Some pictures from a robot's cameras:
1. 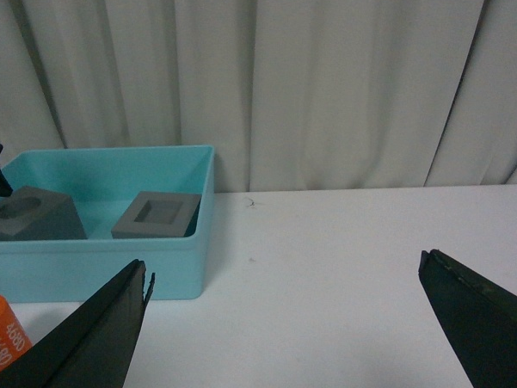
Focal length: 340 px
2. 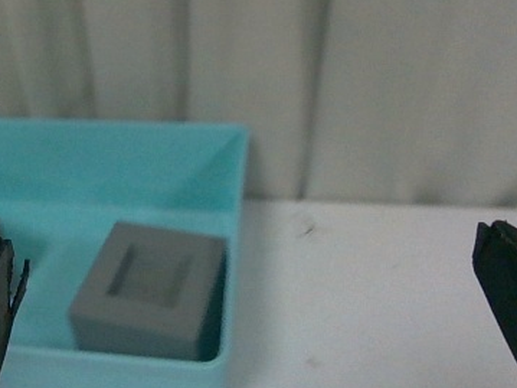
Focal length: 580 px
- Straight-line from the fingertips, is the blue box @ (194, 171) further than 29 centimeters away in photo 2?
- Yes.
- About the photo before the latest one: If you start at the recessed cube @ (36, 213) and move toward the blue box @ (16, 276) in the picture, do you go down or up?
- Down.
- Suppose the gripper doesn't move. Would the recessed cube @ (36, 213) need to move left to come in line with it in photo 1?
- No.
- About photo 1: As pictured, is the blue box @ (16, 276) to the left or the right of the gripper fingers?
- Left.
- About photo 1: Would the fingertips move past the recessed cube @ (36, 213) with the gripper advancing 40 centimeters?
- Yes.
